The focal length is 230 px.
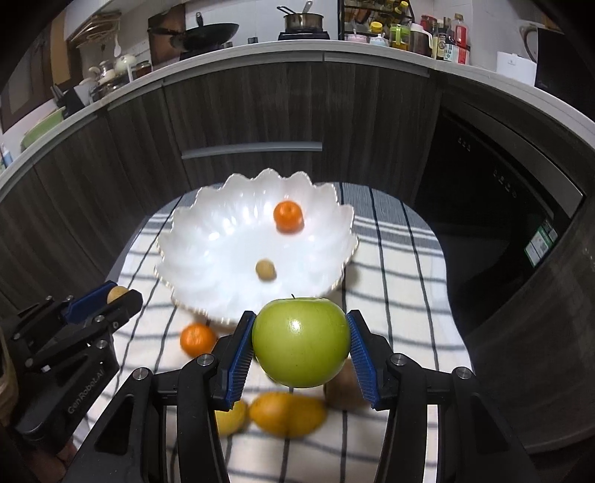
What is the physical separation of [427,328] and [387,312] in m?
0.062

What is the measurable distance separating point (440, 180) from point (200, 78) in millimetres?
906

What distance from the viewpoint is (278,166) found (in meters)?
0.854

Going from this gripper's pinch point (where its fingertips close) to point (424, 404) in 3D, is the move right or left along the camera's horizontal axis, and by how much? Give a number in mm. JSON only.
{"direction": "right", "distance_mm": 34}

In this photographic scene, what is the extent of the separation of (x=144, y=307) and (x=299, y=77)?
759 millimetres

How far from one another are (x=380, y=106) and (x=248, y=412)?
0.861 metres

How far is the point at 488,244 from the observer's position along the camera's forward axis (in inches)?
16.30

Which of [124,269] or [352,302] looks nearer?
[352,302]

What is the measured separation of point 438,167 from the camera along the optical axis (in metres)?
0.644

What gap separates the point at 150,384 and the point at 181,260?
0.956 feet

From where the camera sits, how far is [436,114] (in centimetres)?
58.1

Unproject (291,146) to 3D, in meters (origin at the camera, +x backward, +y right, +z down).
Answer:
(-0.784, -0.036, -0.405)

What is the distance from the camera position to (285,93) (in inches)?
24.82

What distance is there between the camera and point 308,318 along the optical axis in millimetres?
92

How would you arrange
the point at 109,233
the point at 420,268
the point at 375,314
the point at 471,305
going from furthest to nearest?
1. the point at 109,233
2. the point at 471,305
3. the point at 420,268
4. the point at 375,314

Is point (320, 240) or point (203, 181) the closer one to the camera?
point (320, 240)

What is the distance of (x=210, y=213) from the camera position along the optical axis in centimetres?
37.4

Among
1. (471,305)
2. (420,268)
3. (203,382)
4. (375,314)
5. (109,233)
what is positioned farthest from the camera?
(109,233)

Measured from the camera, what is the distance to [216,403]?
0.058m

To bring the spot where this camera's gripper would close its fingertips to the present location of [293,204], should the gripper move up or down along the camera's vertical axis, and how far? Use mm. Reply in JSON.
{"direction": "up", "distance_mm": 119}

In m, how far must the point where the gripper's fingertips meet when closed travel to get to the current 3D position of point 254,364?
0.160

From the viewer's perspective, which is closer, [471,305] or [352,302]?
[352,302]

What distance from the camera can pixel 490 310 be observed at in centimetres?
39.0

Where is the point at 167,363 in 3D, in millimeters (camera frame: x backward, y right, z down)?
(-238, -174, 140)

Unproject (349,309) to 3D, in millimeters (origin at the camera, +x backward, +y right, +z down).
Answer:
(-293, 63, 71)

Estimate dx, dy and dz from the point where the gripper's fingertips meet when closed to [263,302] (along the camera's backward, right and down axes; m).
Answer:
(-0.164, -0.050, 0.025)

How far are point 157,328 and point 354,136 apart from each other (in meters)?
0.810
